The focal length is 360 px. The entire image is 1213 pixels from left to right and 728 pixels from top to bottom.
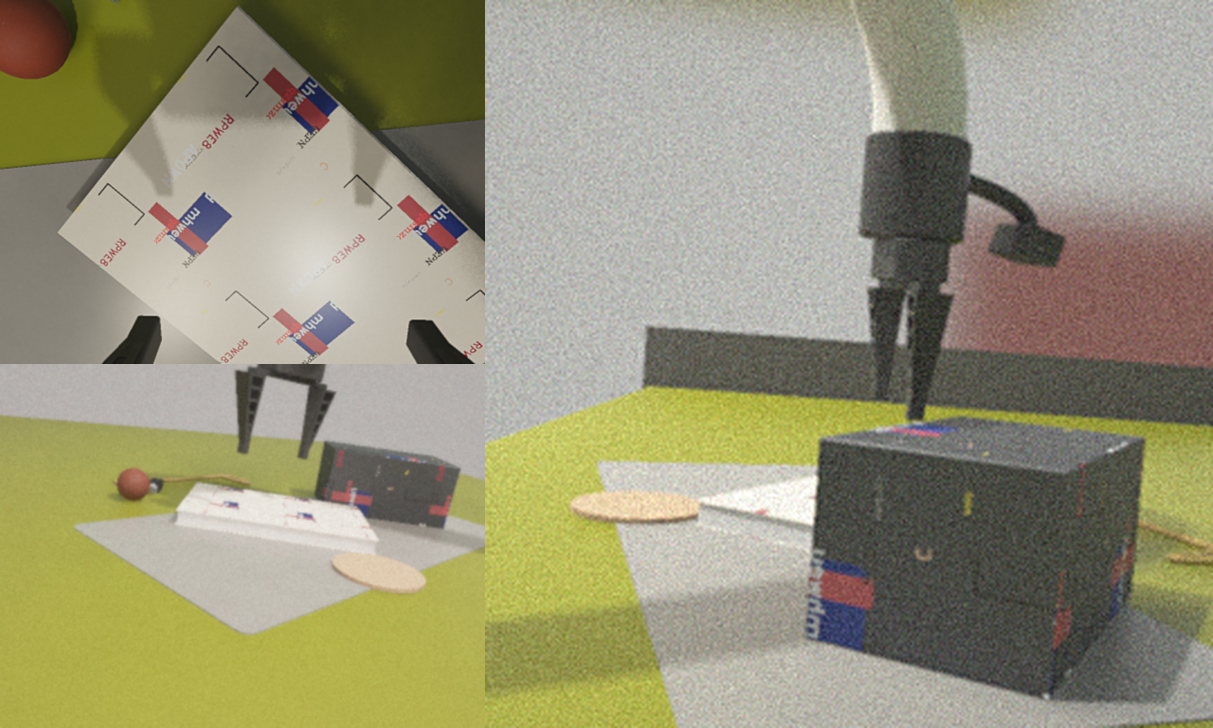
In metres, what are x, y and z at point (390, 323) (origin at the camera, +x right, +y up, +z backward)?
(0.079, -0.076, -0.192)

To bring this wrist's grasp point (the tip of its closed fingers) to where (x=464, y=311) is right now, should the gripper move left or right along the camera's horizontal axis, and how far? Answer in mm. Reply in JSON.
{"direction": "right", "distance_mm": 101}

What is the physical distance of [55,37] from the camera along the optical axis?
0.160 meters

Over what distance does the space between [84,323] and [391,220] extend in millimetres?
197

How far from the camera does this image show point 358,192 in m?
0.175

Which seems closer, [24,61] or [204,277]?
[24,61]

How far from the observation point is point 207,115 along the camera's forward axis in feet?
0.562

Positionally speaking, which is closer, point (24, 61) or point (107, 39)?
point (24, 61)

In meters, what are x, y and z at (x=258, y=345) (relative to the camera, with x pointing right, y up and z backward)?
(0.009, -0.093, -0.203)

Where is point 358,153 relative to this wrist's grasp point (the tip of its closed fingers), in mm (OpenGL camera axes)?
(41, 66, -42)

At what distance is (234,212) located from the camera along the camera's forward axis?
0.183m

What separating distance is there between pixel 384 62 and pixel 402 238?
87mm

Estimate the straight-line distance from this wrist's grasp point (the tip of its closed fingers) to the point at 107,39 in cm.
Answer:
16.1

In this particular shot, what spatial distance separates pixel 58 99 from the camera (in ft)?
0.635

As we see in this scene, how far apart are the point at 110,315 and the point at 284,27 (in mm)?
197

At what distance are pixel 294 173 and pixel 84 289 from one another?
15.1 cm

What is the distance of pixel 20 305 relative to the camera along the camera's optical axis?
0.230 metres

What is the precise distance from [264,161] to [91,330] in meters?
0.161

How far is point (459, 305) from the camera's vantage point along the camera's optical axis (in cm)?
18.6

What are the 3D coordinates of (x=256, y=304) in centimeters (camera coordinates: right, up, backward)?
(0.8, -6.7, -19.6)

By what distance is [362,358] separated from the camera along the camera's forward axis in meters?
0.199

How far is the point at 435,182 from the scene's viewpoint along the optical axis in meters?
0.187

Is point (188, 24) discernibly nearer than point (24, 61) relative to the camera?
No

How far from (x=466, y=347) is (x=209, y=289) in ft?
0.463
